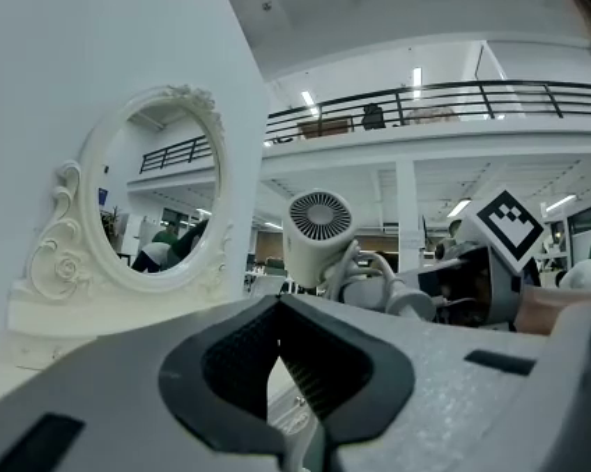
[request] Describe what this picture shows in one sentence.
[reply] A gripper with dark, ridged fingers is in front of an ornate white mirror and a pale hair dryer, inside a large white room with a railed upper level.
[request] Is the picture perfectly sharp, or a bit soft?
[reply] A bit soft, especially in the background.
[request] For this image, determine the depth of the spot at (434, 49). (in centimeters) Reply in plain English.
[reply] Looks like 297 centimetres.
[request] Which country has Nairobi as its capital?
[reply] Kenya
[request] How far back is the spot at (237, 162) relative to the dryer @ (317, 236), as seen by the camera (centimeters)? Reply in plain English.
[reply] Estimated 68 centimetres.
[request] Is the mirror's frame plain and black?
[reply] No, it's ornate and whitish.
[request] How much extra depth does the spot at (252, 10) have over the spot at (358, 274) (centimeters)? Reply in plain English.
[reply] 253 centimetres behind.
